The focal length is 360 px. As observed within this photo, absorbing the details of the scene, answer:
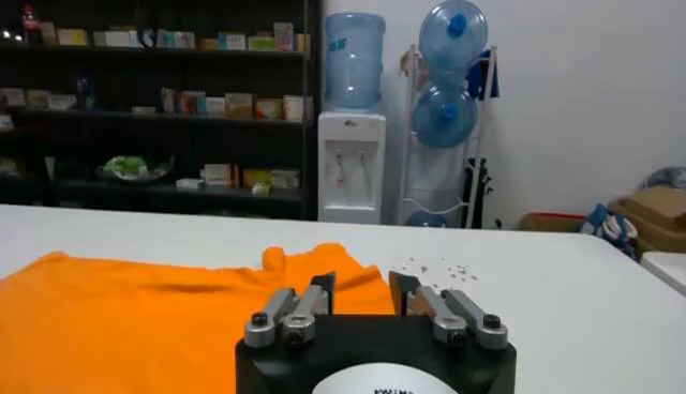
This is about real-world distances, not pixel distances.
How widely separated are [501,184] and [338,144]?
37.70 inches

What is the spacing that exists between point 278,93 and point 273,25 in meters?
0.330

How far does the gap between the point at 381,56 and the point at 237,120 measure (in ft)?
2.337

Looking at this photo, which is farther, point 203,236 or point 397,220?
point 397,220

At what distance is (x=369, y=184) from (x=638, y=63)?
1.414 meters

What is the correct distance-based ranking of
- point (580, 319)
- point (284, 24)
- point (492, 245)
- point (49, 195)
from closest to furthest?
point (580, 319) < point (492, 245) < point (284, 24) < point (49, 195)

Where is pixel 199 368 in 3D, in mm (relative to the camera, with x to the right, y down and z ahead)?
(-135, 155, 325)

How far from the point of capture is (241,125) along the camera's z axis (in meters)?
1.932

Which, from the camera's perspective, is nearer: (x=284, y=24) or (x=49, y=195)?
(x=284, y=24)

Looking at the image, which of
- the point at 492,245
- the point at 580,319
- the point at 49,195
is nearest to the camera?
the point at 580,319

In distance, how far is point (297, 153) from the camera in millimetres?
1957

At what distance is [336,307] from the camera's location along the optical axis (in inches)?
16.37

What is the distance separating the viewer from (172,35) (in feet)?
5.383

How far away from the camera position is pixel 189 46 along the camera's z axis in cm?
167.9

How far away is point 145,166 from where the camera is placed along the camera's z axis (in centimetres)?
178.8

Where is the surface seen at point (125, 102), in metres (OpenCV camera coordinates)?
(-1.232, -0.550, 1.963)

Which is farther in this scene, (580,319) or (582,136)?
(582,136)

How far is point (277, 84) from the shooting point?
186.8 centimetres

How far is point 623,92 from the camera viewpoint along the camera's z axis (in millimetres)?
1725

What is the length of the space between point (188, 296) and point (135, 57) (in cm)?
193.0

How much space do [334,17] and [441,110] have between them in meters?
0.588

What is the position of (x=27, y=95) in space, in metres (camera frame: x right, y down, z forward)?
(-1.740, -0.572, 1.918)

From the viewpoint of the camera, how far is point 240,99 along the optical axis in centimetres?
179.2
